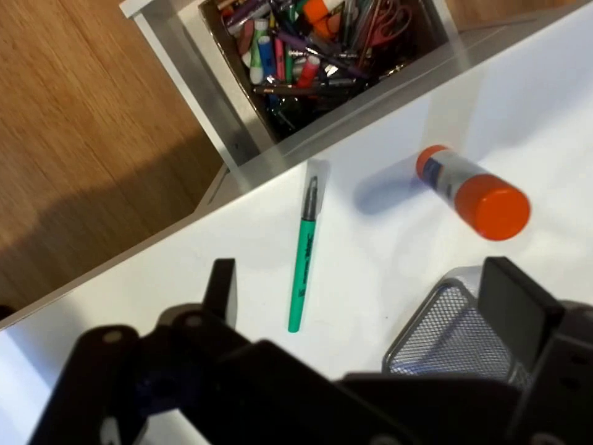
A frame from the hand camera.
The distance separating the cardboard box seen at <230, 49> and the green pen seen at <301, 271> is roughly 37.0cm.
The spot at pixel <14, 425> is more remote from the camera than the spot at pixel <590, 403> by 30.8cm.
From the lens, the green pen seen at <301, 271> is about 33.3cm away.
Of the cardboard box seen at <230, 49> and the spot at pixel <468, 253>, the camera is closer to the spot at pixel <468, 253>.
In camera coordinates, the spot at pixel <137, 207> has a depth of 110.4cm.
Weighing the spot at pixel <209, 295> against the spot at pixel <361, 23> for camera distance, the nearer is the spot at pixel <209, 295>.
